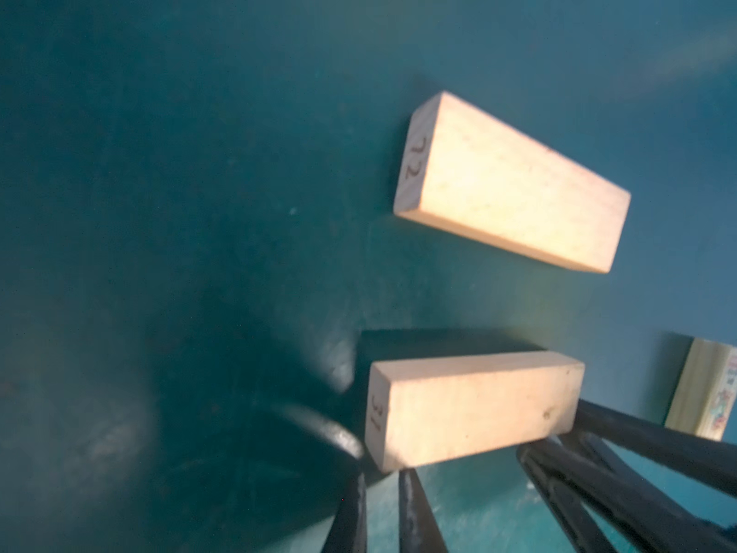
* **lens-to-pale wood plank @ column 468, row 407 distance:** 8.3 cm.
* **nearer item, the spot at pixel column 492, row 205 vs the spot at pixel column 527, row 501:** The spot at pixel column 492, row 205.
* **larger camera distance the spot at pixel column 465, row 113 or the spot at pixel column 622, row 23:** The spot at pixel column 622, row 23.
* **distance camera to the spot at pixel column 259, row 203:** 7.3 cm.
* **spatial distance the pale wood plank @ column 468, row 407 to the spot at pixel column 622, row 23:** 12.7 cm.
